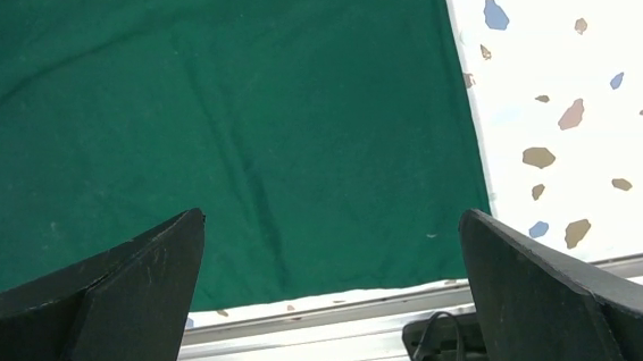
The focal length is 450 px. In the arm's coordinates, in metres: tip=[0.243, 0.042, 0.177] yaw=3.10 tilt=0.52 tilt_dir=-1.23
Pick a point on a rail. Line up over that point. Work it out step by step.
Rail: at (305, 351)
Spot straight below the gripper: (385, 97)
Offset right in the image ~ -0.065 m
Offset up in the image ~ -0.249 m
Image right, in the arm's axes = (cos(yaw), sin(yaw)) = (cos(3.10), sin(3.10)) = (-0.999, 0.042)
Image up, in the arm's axes = (-sin(yaw), cos(yaw)) = (-0.042, -0.999)
Move = offset right * image right + offset up * image up = -0.065 * (-0.999, 0.042) + (-0.249) * (-0.042, -0.999) = (0.075, 0.246) m
New position = tip + move = (0.243, 0.042) + (0.075, 0.246) = (0.318, 0.288) m
Length of the move = sqrt(0.075**2 + 0.246**2) = 0.257 m
Already lined up (within 0.02 m)? 0.257 >= 0.02, so no
